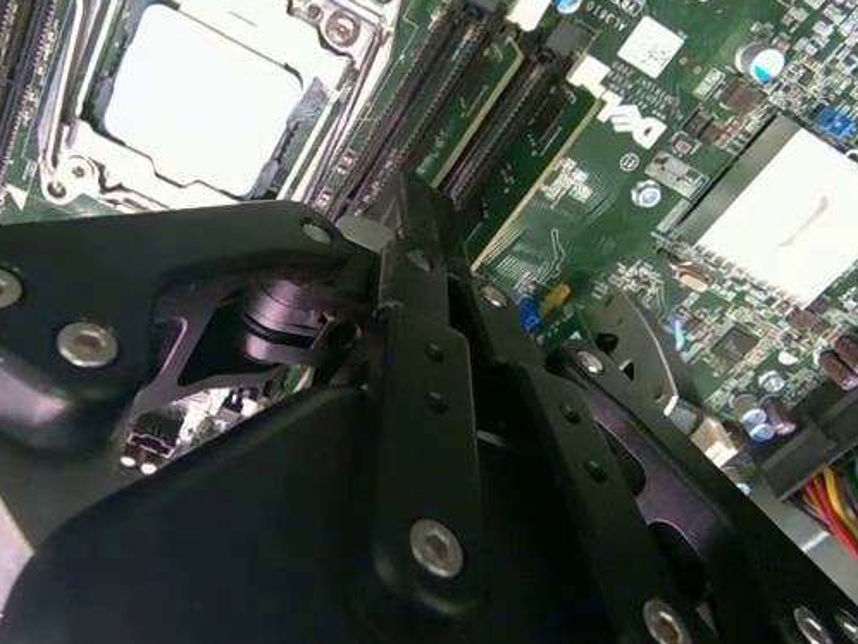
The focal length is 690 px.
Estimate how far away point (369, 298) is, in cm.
12.1
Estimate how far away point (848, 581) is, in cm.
21.3
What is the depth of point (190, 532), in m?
0.063
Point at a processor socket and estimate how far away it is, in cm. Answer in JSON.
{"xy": [217, 73], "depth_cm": 17.3}
